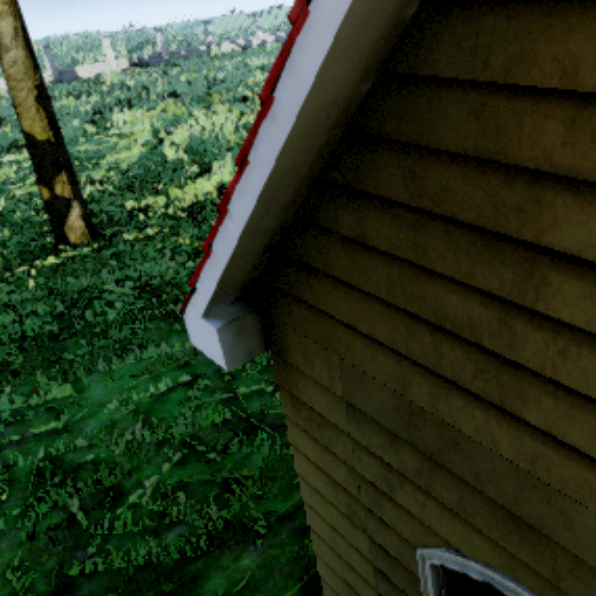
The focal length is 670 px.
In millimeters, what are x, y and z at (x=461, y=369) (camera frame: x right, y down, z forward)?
(674, 292, 2653)

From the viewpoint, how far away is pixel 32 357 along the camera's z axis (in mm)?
11306

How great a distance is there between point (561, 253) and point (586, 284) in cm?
13

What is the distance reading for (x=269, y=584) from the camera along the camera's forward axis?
6.57 meters

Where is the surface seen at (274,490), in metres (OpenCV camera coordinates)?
(-0.20, 2.11, 7.62)

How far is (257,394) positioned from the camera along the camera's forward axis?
9.37 metres

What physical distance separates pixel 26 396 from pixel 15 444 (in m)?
1.13

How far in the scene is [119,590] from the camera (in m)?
6.93

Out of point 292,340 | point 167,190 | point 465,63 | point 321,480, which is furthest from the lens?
point 167,190

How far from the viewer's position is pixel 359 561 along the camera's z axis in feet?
14.4

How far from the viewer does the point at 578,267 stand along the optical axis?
1.94m

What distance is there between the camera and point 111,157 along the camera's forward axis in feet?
74.3

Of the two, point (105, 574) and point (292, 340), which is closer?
point (292, 340)

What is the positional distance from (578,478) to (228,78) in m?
31.5

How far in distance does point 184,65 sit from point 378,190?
127 feet

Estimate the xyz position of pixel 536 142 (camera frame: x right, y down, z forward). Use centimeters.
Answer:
(72, -47, 189)

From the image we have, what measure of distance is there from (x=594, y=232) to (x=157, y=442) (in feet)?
25.4

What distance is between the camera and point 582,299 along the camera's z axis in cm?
196

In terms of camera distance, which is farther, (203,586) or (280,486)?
(280,486)

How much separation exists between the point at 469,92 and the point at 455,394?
1297mm

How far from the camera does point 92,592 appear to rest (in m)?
7.00

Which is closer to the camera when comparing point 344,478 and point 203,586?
point 344,478

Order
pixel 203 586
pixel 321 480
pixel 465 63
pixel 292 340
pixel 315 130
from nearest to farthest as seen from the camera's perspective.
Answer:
pixel 465 63, pixel 315 130, pixel 292 340, pixel 321 480, pixel 203 586
